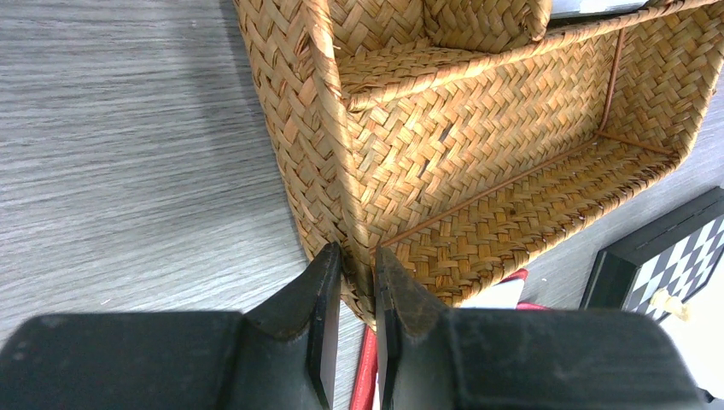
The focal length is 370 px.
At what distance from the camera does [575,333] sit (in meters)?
0.03

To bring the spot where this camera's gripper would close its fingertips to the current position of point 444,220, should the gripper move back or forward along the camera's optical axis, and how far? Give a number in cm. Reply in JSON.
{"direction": "forward", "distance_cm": 6.9}

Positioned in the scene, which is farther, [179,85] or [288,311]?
[179,85]

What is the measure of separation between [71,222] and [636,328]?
15.5cm

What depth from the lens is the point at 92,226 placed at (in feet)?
0.42

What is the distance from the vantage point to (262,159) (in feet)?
0.50

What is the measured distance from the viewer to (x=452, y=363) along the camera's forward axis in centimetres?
3.4

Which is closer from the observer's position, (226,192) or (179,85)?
(179,85)

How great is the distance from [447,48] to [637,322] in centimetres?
14.3

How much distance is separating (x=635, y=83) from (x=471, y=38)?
0.583ft

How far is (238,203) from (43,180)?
0.06 metres

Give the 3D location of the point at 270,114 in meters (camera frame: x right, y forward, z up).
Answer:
(-0.033, 0.134, 0.033)

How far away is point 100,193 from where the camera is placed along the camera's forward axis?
127 mm

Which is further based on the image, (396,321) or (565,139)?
(565,139)

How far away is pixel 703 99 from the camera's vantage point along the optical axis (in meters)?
0.22

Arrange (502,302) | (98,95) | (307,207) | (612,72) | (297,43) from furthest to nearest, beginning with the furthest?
(502,302)
(612,72)
(307,207)
(98,95)
(297,43)

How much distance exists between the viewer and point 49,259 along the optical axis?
0.13 metres

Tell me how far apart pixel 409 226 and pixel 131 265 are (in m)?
0.14

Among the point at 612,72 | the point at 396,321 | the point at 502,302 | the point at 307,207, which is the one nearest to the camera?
the point at 396,321

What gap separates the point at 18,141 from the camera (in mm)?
110

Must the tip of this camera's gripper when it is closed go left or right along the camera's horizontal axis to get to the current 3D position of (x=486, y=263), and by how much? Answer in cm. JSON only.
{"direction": "right", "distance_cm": 6.6}

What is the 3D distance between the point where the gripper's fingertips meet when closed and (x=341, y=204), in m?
0.04

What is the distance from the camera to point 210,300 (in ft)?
0.54

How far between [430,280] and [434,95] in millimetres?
92

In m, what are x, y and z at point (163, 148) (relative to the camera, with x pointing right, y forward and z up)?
(-0.071, 0.132, 0.021)

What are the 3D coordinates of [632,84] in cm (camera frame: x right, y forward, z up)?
(18.5, 25.0, 8.3)

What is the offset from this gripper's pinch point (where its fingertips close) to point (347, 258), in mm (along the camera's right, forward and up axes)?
(-2, -13, -1)
